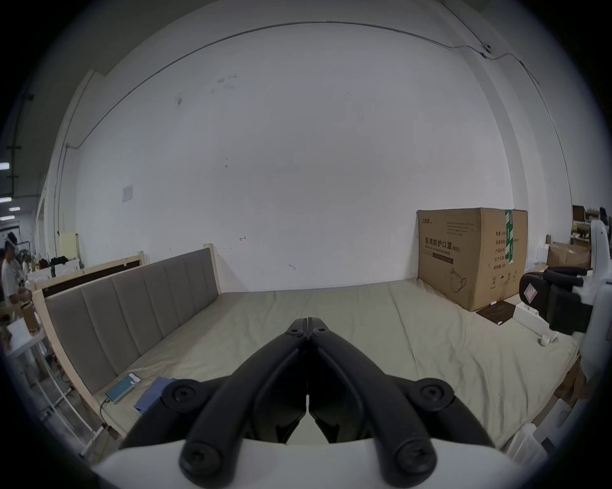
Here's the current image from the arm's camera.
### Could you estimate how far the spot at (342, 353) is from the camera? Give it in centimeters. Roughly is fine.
Maybe 7 centimeters.

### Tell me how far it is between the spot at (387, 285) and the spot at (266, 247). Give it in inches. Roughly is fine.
It comes to 34 inches.

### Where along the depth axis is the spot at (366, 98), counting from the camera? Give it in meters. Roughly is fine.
Roughly 1.04 meters.

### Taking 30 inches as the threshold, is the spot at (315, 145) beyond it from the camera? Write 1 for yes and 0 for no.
1

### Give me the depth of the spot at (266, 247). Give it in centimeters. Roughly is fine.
Its depth is about 123 centimeters.

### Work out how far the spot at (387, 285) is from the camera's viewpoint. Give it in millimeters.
It's about 1131 millimeters away.

